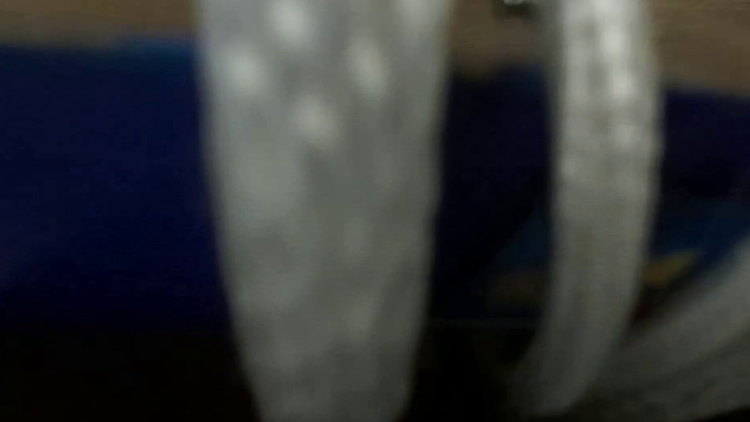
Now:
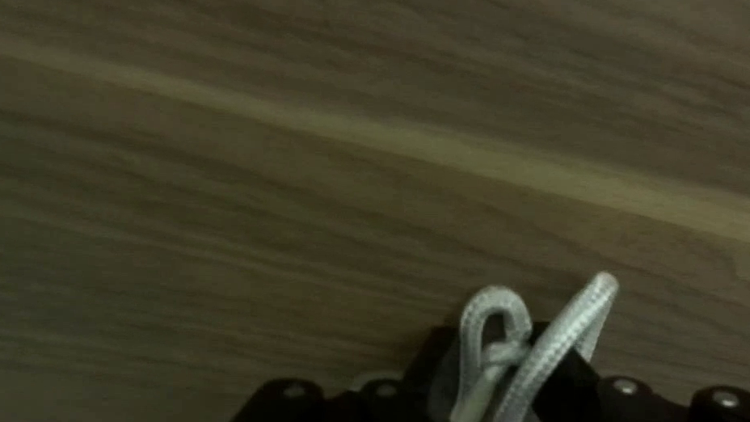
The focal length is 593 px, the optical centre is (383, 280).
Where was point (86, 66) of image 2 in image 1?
out of view
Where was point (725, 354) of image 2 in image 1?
out of view
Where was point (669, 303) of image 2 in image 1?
out of view
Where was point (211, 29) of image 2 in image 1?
out of view
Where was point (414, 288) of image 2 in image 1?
out of view
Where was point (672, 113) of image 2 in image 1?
out of view
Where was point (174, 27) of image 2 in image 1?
out of view
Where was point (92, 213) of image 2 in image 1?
out of view
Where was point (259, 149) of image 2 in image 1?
out of view
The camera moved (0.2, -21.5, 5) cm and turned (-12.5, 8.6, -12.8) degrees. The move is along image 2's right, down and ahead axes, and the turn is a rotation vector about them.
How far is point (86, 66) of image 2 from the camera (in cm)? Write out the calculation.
Same point in image 1: out of view, so can't triangulate
Depth by eye ≈ 12.8 cm
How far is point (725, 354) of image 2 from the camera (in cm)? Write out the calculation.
Same point in image 1: out of view, so can't triangulate
Depth by eye ≈ 18.5 cm
